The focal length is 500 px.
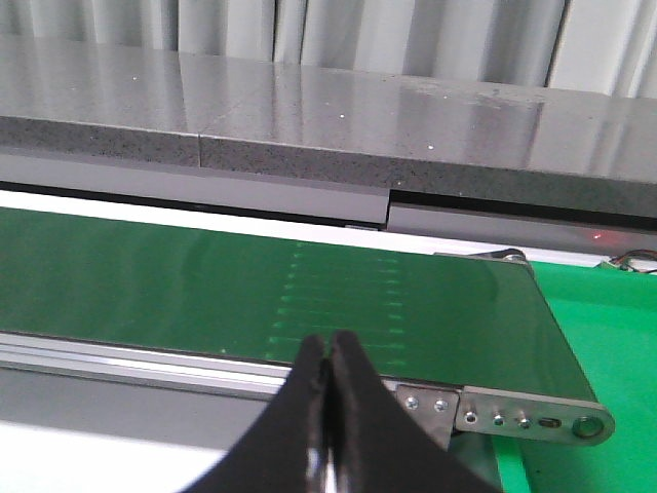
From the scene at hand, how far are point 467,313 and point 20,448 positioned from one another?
29.6cm

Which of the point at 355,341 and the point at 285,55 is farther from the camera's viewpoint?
the point at 285,55

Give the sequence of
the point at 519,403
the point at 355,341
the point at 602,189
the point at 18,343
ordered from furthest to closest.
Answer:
the point at 602,189, the point at 18,343, the point at 519,403, the point at 355,341

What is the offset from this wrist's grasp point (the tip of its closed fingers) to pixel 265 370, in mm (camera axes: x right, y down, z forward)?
(-39, 45, 170)

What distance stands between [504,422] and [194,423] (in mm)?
197

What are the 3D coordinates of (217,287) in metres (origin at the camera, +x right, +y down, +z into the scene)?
(-0.081, 0.036, 0.353)

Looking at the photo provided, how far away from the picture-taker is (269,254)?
399 mm

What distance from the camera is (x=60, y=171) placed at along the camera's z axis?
640mm

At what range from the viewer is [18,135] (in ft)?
2.025

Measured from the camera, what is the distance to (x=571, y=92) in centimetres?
102.3

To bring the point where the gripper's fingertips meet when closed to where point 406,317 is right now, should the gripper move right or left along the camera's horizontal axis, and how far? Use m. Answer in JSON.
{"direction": "right", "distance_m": 0.048}

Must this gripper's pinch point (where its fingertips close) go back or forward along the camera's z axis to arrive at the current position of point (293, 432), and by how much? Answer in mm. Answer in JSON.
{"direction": "back", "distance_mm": 42}

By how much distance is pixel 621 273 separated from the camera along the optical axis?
49.2cm

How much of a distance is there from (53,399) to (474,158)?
0.473 m

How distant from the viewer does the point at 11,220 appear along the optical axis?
42.5cm

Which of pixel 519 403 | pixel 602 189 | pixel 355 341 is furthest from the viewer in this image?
pixel 602 189

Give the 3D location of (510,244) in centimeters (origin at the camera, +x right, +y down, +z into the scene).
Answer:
(21.7, 1.1, 61.4)

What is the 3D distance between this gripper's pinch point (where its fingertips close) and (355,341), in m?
0.015

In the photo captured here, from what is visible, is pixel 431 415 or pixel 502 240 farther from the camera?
pixel 502 240

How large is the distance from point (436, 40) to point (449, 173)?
612 millimetres

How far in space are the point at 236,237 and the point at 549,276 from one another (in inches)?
11.95

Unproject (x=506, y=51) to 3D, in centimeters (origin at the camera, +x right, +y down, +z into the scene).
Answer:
(36.0, -38.0, 104.7)

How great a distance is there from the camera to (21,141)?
2.034ft

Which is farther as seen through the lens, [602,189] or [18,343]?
[602,189]

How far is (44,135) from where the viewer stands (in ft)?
2.010

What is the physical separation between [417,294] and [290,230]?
268mm

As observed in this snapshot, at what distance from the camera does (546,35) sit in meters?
1.000
